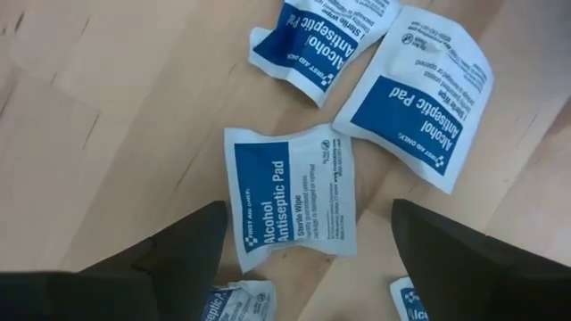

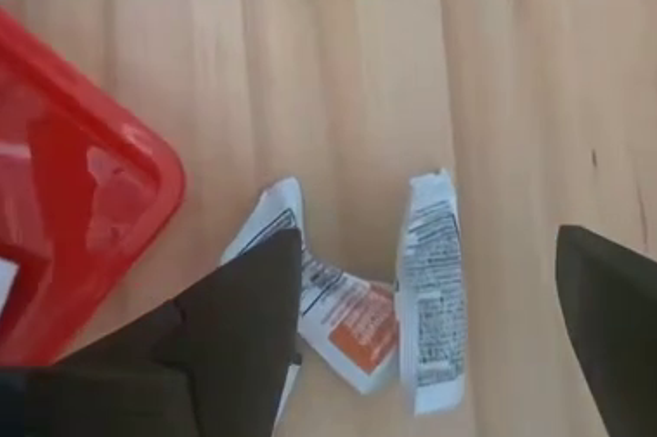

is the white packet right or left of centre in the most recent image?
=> right
